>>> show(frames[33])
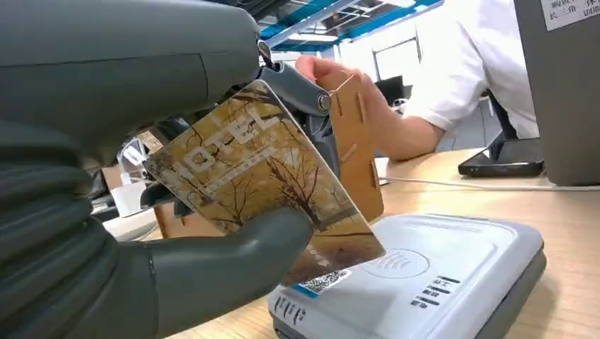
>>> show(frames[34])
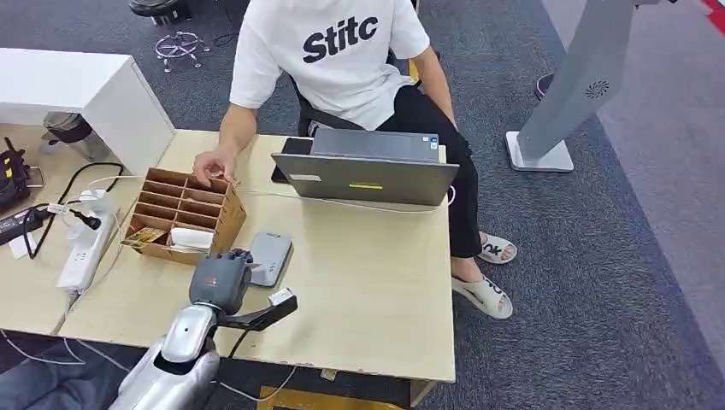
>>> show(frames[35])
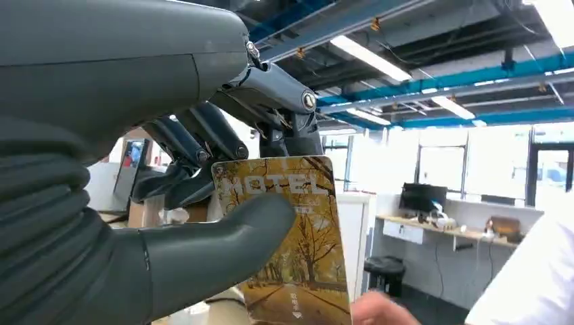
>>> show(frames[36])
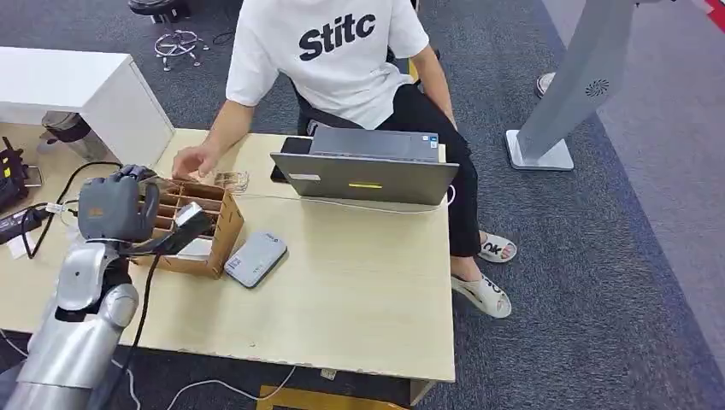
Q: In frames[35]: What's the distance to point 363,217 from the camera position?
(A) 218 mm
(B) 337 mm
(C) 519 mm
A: C
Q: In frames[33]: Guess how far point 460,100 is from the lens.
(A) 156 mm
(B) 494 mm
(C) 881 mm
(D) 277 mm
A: B
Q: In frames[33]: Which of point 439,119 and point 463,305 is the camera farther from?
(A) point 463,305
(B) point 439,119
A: B
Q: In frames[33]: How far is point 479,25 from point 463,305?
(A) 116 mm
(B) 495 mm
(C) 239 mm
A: B
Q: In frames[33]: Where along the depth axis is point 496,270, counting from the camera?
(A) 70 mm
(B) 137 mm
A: B
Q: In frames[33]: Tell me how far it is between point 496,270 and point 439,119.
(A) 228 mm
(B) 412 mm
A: B
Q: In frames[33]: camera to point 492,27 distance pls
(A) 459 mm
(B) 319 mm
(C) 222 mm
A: A
